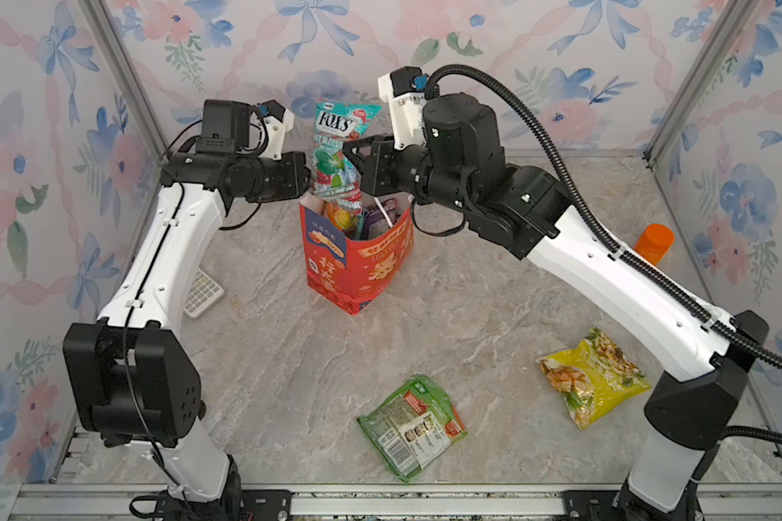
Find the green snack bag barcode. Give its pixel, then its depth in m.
(416, 424), 0.829 m
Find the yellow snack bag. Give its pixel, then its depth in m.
(593, 378), 0.854 m
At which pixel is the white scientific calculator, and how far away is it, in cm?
(203, 292), 97.9 cm
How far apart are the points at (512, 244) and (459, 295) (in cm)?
52.0
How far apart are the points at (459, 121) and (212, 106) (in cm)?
33.0
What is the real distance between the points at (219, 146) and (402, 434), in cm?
52.9
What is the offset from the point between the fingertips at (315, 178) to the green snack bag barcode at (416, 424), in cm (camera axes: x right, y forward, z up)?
16.4, -1.0, -39.8
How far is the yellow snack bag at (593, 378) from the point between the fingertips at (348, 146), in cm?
56.7
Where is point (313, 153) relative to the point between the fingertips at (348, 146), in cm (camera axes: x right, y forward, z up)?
-5.3, 5.8, -0.3
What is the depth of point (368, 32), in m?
1.032
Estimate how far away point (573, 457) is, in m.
0.812
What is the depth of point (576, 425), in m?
0.838
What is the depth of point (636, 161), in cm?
123.3
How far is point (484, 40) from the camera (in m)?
1.044
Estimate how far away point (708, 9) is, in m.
0.988
